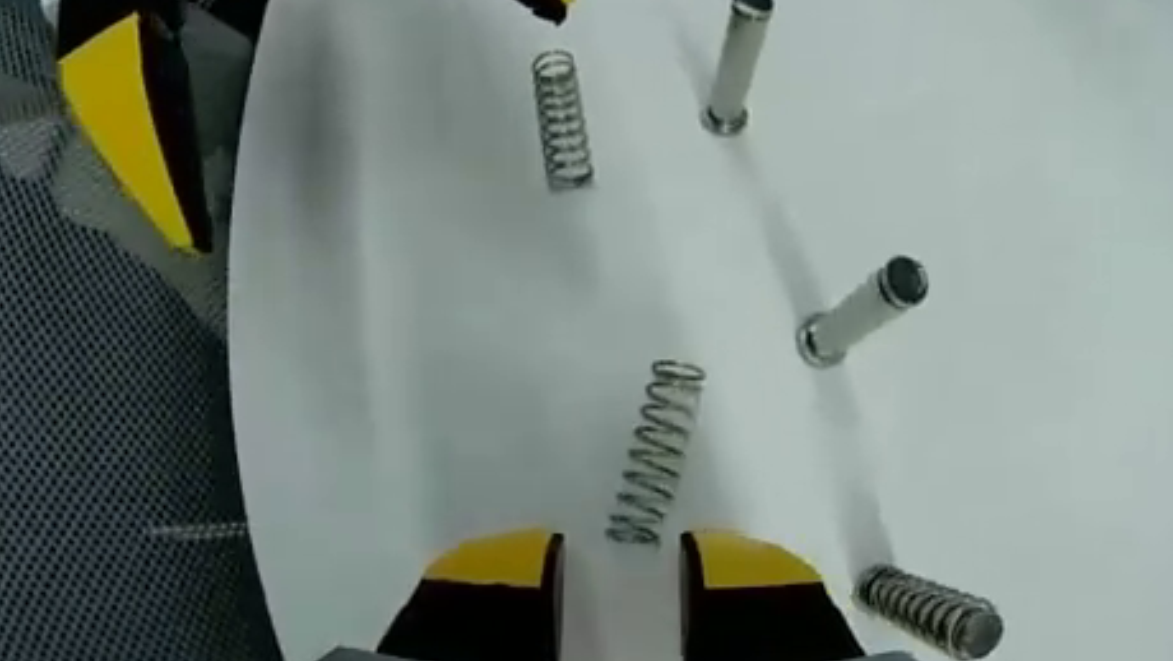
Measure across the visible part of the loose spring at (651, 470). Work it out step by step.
True size ≈ 5.5 cm
Edges: (632, 543), (681, 363)
Size in pixels = √((681 − 632)² + (543 − 363)²) = 187 px
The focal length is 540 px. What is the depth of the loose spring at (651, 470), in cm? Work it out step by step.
Depth = focal length × true size ÷ size in pixels = 540 × 5.5 ÷ 187 = 15.9 cm
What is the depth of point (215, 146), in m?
0.20
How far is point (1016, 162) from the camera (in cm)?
17.7
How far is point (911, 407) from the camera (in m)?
0.15
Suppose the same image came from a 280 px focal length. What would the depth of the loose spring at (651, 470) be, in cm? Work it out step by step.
Depth = focal length × true size ÷ size in pixels = 280 × 5.5 ÷ 187 = 8.2 cm
